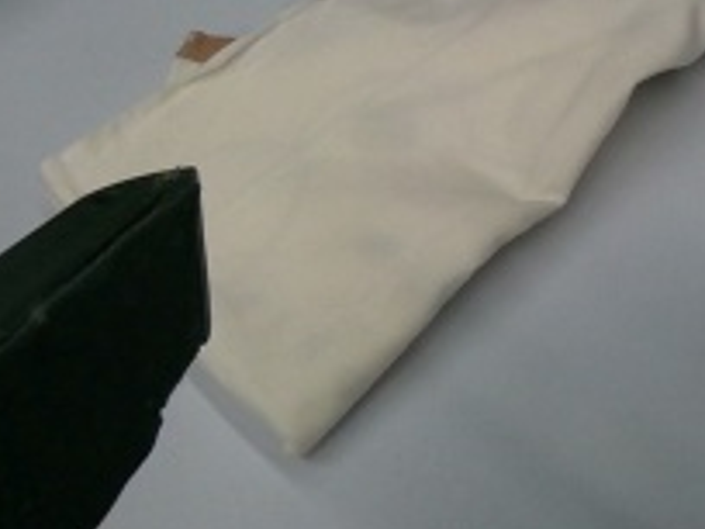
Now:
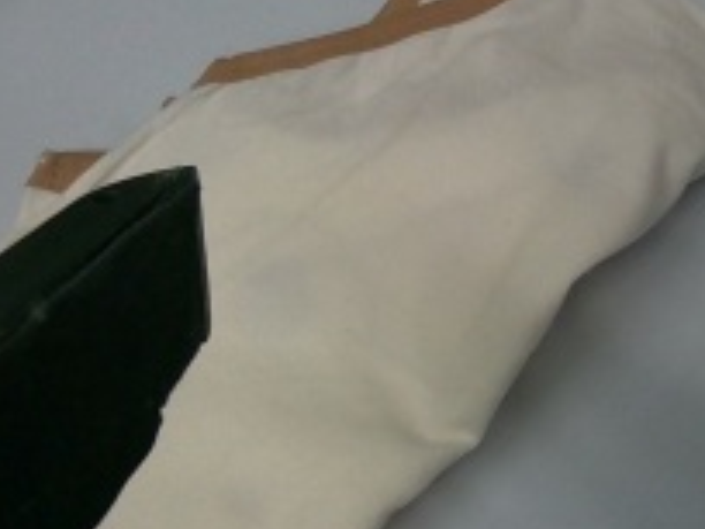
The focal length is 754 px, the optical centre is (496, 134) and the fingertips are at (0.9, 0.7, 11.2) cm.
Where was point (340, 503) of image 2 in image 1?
[461, 232]
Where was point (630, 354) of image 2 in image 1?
[673, 162]
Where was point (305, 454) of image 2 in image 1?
[427, 211]
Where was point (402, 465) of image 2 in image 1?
[508, 210]
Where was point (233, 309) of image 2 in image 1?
[353, 135]
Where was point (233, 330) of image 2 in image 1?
[353, 148]
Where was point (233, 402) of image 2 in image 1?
[362, 190]
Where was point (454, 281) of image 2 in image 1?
[536, 104]
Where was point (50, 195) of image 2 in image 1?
[193, 64]
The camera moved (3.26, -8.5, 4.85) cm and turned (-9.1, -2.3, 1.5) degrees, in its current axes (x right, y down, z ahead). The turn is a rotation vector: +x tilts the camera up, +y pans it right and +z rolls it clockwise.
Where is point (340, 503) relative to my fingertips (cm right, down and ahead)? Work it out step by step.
In image 1: (461, 232)
Lens distortion: small
With the camera's turn undone = (461, 232) rotated by (9.1, 2.3, -1.5) degrees = (493, 112)
Shift in y = 112 - 503 = -391 px
Pixels from centre = 112 - 134 = -22 px
Depth = (focal length * move down - pixels from centre * move ahead) / shift = (754 * (-8.5) - (-22) * 4.85) / (-391) = (-6409 - (-106.7)) / (-391) = -6302.3 / (-391) = 16.1 cm
Right of the camera = (x - centre x) * depth / focal length = (340 - 496) * 16.1 / 754 = -3.3 cm
Down from the camera = (y - centre y) * depth / focal length = (503 - 134) * 16.1 / 754 = 7.9 cm
From the fingertips = (right, down, depth) - fingertips = (-3.3, 7.9, 16.1) - (0.9, 0.7, 11.2) = (-4.2, 7.2, 4.9) cm
Between the fingers? no
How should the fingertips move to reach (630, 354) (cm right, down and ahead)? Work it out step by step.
In image 1: (673, 162)
Lens distortion: small
With the camera's turn undone = (673, 162) rotated by (9.1, 2.3, -1.5) degrees = (706, 36)
Shift in y = 36 - 354 = -318 px
Pixels from centre = 36 - 134 = -98 px
Depth = (focal length * move down - pixels from centre * move ahead) / shift = (754 * (-8.5) - (-98) * 4.85) / (-318) = (-6409 - (-475.3)) / (-318) = -5933.7 / (-318) = 18.7 cm
Right of the camera = (x - centre x) * depth / focal length = (630 - 496) * 18.7 / 754 = 3.3 cm
Down from the camera = (y - centre y) * depth / focal length = (354 - 134) * 18.7 / 754 = 5.5 cm
From the fingertips = (right, down, depth) - fingertips = (3.3, 5.5, 18.7) - (0.9, 0.7, 11.2) = (2.4, 4.8, 7.5) cm
Between the fingers? no
